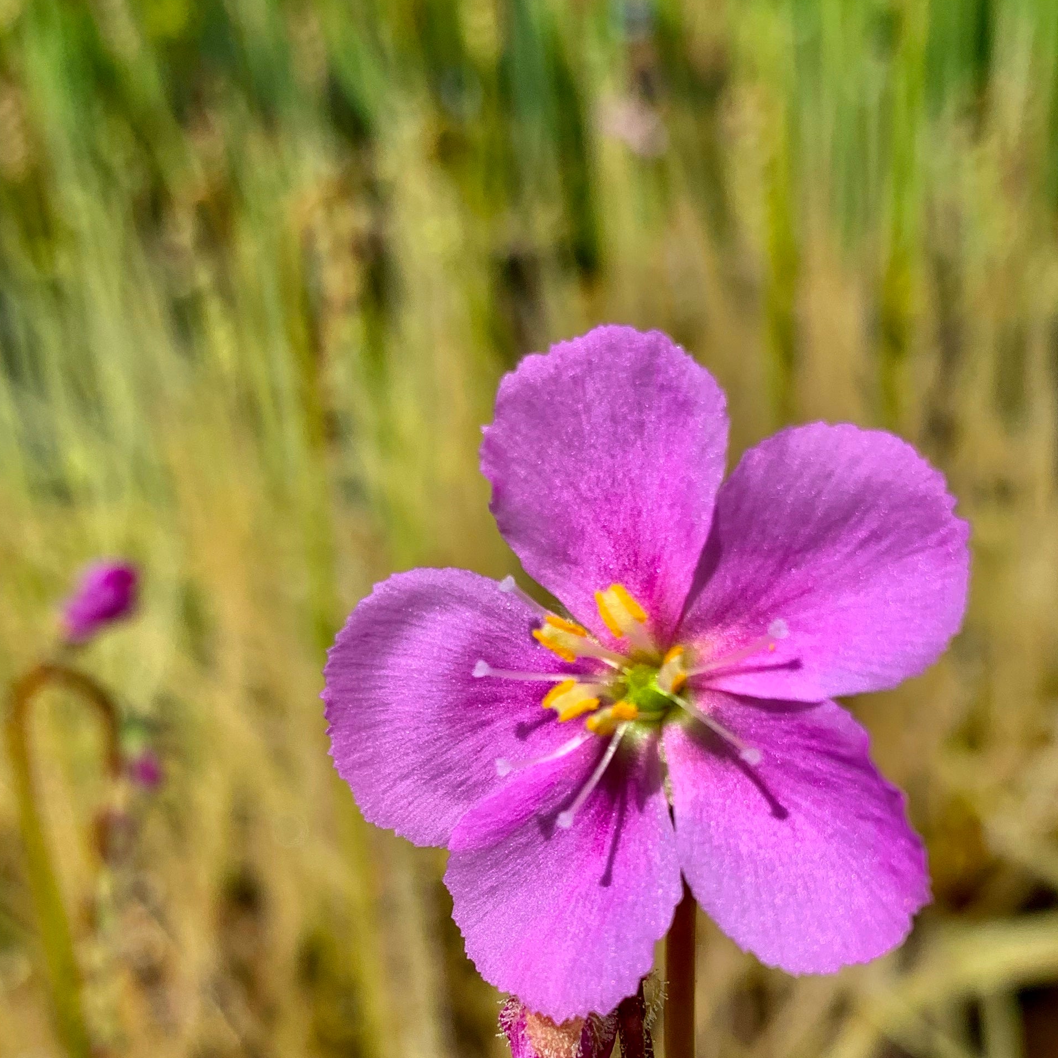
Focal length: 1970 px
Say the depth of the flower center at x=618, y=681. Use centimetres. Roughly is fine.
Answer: It's roughly 7 centimetres from the lens.
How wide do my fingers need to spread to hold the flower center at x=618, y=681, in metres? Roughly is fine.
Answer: It measures about 0.01 metres.
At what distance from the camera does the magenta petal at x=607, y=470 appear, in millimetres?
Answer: It's about 71 millimetres away.
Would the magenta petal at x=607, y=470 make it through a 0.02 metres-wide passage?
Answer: yes
